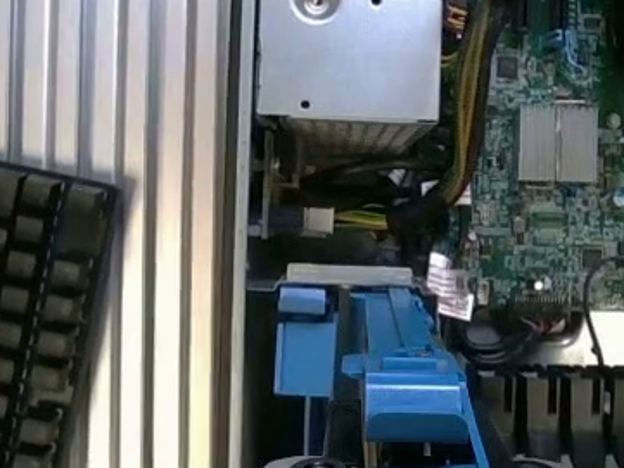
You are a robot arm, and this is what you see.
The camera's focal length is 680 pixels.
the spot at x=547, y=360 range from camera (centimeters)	39.0
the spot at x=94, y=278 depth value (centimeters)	38.7
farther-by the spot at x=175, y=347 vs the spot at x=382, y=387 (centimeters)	28.4
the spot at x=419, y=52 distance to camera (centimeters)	23.1
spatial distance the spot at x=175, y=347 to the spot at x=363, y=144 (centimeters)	19.2
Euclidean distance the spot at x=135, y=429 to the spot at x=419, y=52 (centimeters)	29.1
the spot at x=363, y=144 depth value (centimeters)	28.7
